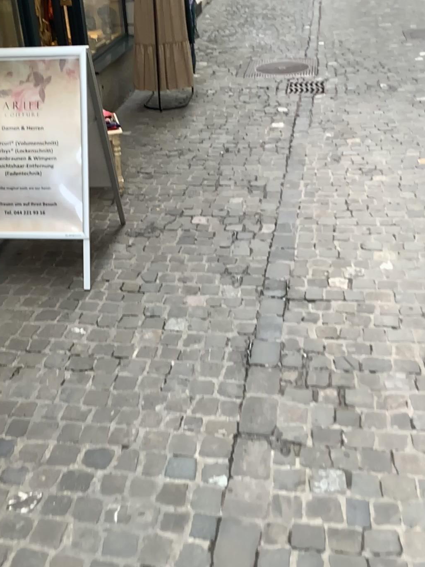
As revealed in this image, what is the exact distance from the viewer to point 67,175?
123 inches

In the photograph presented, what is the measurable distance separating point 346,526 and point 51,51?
245 centimetres

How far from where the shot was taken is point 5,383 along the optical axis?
8.41 ft

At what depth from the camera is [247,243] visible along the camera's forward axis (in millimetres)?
3593

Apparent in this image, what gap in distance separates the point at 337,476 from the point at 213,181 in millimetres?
2656

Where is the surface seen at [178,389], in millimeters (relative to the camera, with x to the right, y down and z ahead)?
(-126, 397, 2508)

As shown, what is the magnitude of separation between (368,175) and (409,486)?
2.69 metres

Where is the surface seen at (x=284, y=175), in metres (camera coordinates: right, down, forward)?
(0.49, -0.73, 4.42)

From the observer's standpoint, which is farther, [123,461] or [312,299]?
[312,299]

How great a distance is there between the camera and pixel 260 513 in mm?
1985

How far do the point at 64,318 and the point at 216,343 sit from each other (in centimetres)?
72

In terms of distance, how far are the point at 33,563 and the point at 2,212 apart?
1836mm

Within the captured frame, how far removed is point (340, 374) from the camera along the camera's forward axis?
2.56 metres

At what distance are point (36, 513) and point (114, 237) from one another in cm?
197

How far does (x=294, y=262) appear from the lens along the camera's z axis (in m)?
3.38

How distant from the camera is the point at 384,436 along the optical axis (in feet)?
7.40

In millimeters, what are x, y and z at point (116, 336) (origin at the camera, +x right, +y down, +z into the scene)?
(-410, 228, 2840)

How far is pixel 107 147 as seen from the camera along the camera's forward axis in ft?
12.4

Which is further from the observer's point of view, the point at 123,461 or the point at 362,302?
the point at 362,302

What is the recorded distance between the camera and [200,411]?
2391 millimetres
